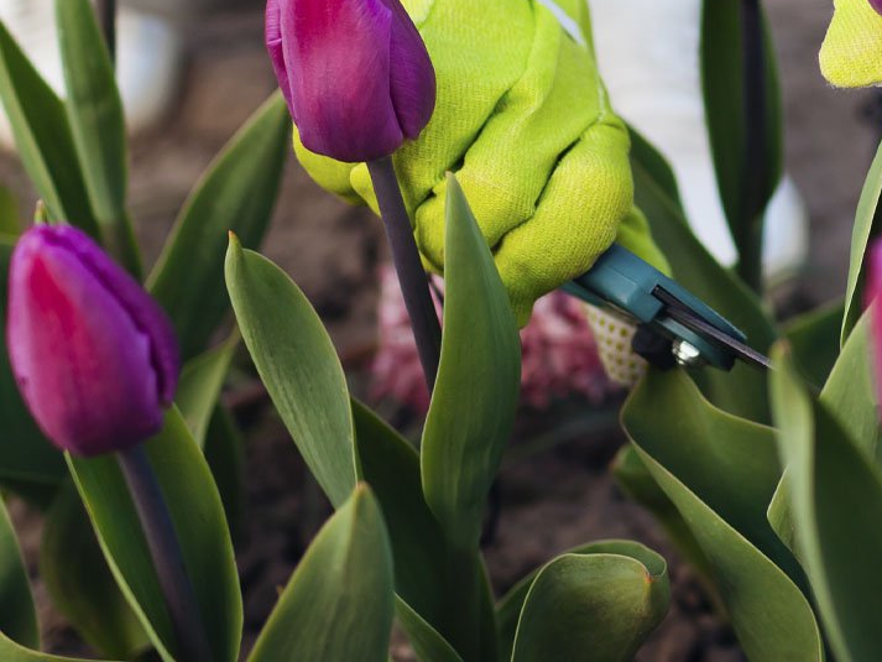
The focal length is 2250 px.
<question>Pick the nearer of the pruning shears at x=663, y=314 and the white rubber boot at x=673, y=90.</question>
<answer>pruning shears</answer>
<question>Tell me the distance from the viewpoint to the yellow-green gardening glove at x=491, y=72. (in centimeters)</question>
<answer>68.5</answer>
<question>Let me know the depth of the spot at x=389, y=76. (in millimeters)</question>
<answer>613</answer>
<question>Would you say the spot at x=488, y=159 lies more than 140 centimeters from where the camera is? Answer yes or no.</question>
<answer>No.</answer>
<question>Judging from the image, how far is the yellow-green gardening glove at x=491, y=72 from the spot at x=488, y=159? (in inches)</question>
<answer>1.2</answer>
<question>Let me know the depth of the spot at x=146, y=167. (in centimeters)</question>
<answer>128.9</answer>
